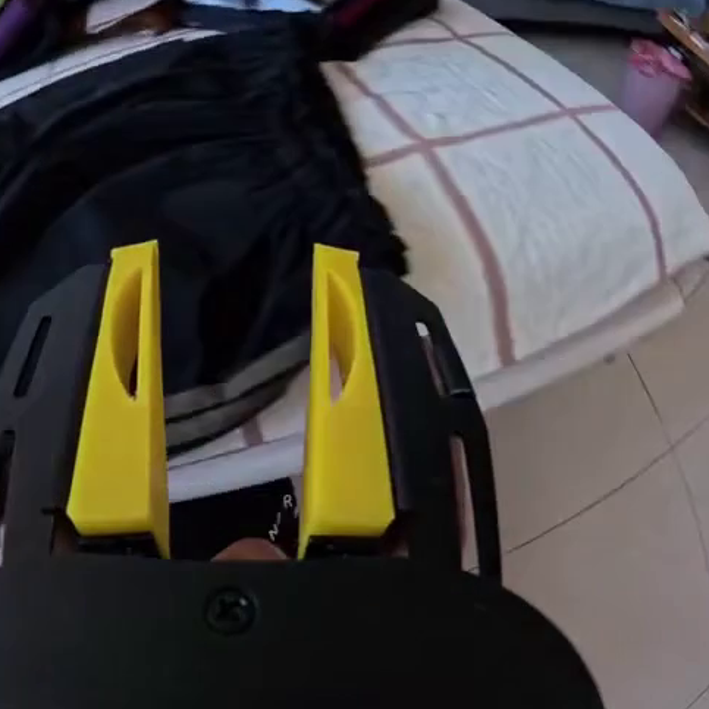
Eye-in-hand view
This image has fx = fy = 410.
How far apart are the surface at (543,151) and the surface at (564,540) in real space, point to point? In centimeters, please. Digits only.
78.4
How far is the surface at (555,444) from where the picture was taken? In centimeters, please. Digits only.
87.6
Is the surface at (564,540) at a shallower depth than the surface at (212,611)?
No.
How far off is the surface at (555,451) from whoever took this picture? In centimeters, please. Digits only.
87.1
For the surface at (55,69) and the surface at (543,151), whose distance to the camera is larger?
surface at (55,69)
Could you estimate how far the surface at (411,153) is from the camera? In centimeters, please. Digits only.
31.2
Estimate, in the real 3D scene, the distance from the surface at (55,69) to the surface at (212,611). In centimeters, please. Digits only.
70.8
